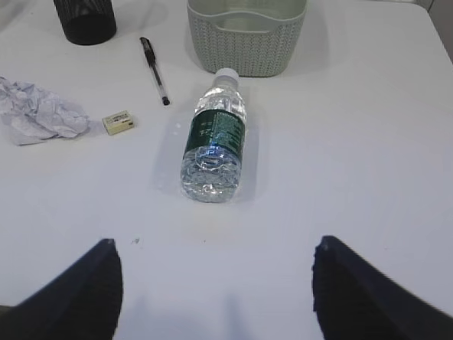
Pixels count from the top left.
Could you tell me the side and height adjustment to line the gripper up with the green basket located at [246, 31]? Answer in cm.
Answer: Right 4 centimetres, up 4 centimetres.
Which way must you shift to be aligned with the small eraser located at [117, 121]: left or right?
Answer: Left.
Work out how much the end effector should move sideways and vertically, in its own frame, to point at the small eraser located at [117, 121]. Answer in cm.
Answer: Left 11 centimetres, down 6 centimetres.
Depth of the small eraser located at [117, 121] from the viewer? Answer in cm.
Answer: 45 centimetres.
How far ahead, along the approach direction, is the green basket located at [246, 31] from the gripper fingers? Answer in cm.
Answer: 38 centimetres.
